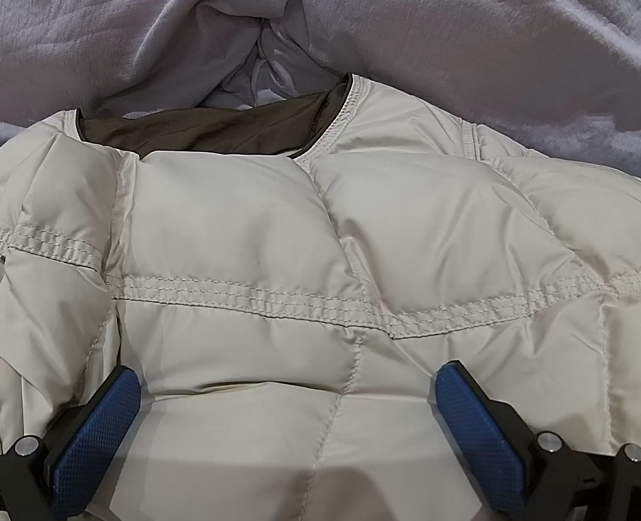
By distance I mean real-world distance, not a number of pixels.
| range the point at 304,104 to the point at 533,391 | 0.197 meters |
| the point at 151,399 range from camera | 0.097 meters |
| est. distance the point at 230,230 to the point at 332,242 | 0.034 meters |
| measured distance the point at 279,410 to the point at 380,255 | 0.061 meters |
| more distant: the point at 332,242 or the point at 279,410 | the point at 332,242 |
